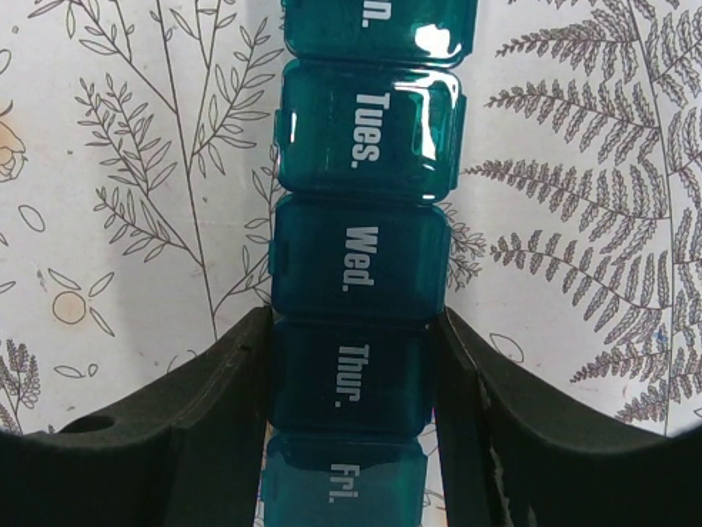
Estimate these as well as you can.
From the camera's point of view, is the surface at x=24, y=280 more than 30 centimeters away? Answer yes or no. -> no
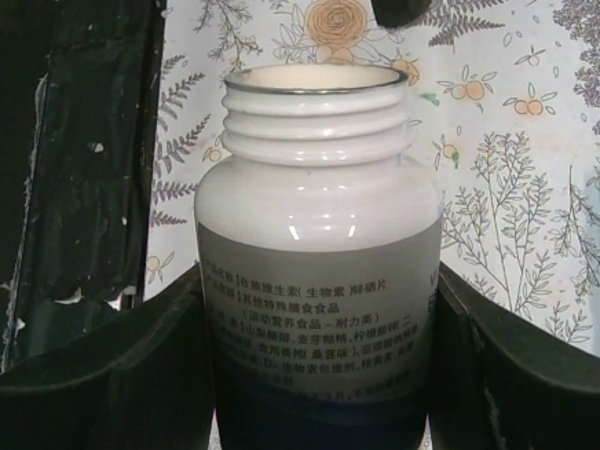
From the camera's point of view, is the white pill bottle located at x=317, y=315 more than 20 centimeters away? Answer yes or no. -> no
